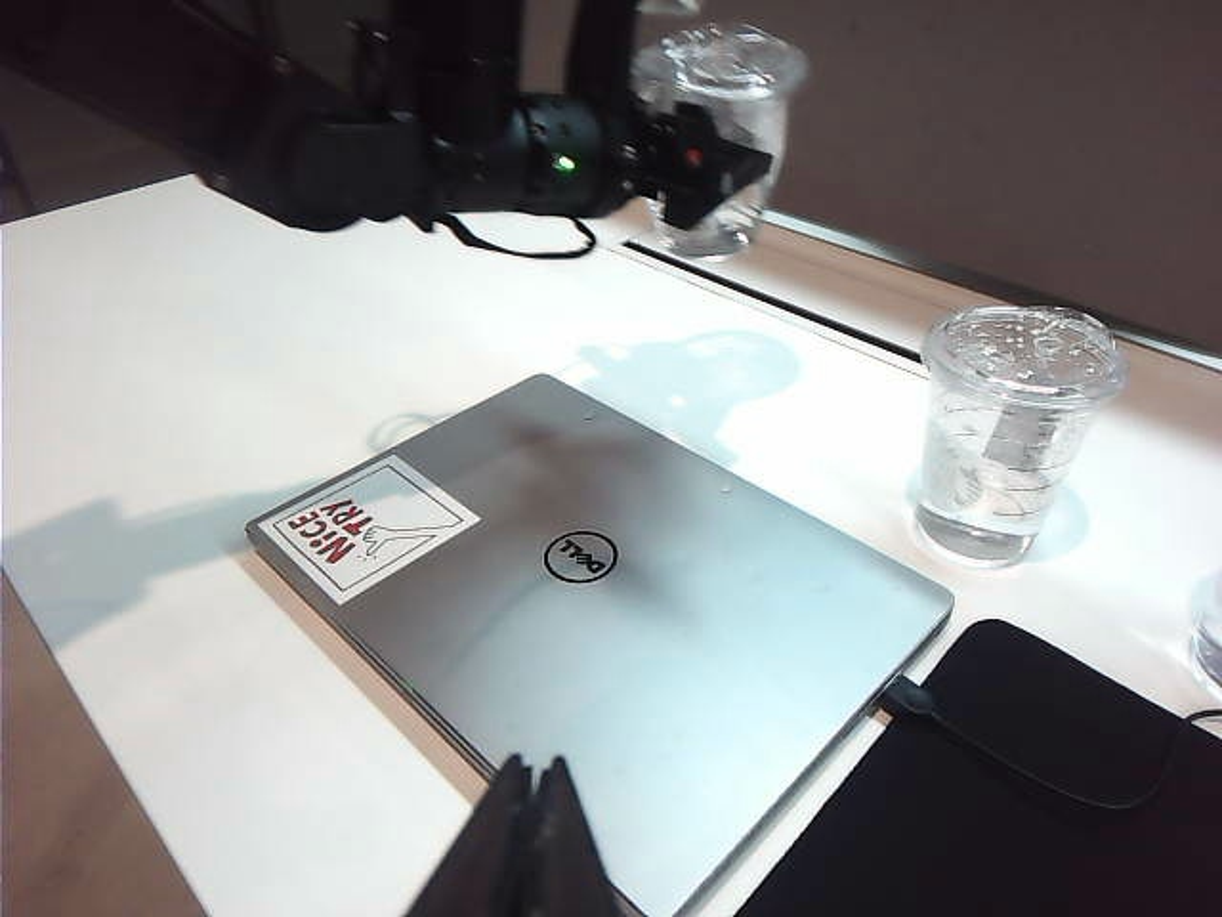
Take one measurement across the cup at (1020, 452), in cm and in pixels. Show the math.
Real size ≈ 13.7 cm
Opposite edges: (1017, 559), (1026, 307)
Apparent size = sqrt((1026 - 1017)^2 + (559 - 307)^2) = 252 px
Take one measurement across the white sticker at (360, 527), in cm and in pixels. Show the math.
Real size ≈ 8.9 cm
Opposite edges: (300, 564), (434, 484)
Apparent size = sqrt((434 - 300)^2 + (564 - 484)^2) = 156 px
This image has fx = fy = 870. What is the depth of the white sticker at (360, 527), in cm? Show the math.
Distance from the camera = focal length * real size / apparent size = 870 * 8.9 / 156 = 49.6 cm
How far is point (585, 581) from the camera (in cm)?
45.5
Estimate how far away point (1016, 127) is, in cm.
65.9
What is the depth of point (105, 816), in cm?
37.5
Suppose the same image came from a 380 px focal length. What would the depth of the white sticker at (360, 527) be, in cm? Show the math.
Distance from the camera = focal length * real size / apparent size = 380 * 8.9 / 156 = 21.7 cm
